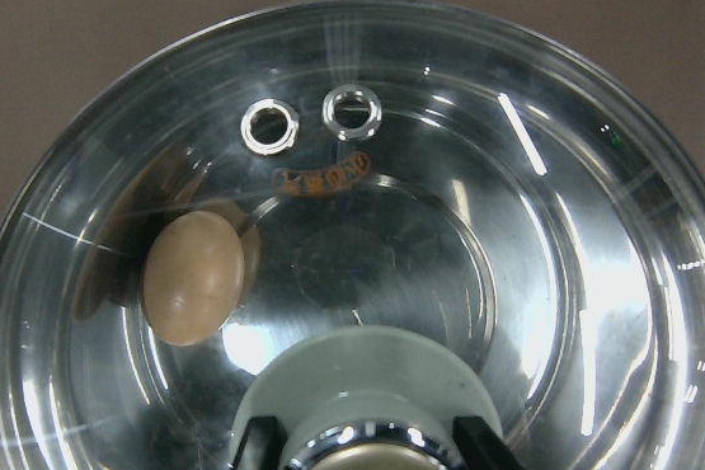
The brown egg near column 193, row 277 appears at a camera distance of 23.9 cm.
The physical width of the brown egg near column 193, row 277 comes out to 4.1 cm.
